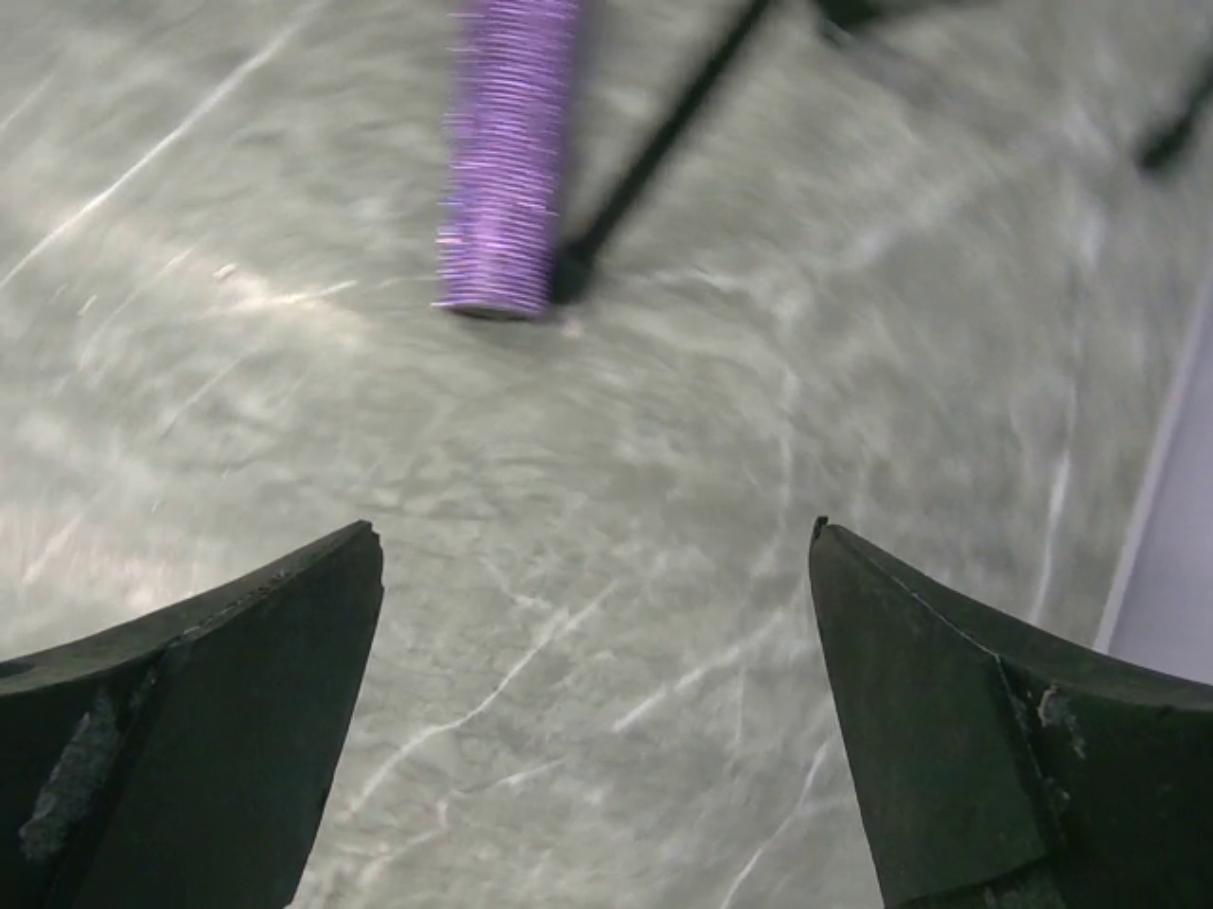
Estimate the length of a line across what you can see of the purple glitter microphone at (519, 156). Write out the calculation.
True size: about 3.8 cm
Edge pixels: (454, 150), (562, 161)
Apparent size = sqrt((562 - 454)^2 + (161 - 150)^2) = 109 px
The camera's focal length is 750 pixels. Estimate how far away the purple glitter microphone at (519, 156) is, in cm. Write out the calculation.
Distance from the camera = focal length * true size / apparent size = 750 * 3.8 / 109 = 26.1 cm
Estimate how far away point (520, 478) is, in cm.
28.6
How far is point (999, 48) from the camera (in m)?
0.33
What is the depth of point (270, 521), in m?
0.27
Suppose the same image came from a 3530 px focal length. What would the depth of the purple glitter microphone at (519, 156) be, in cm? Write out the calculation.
Distance from the camera = focal length * true size / apparent size = 3530 * 3.8 / 109 = 123.1 cm
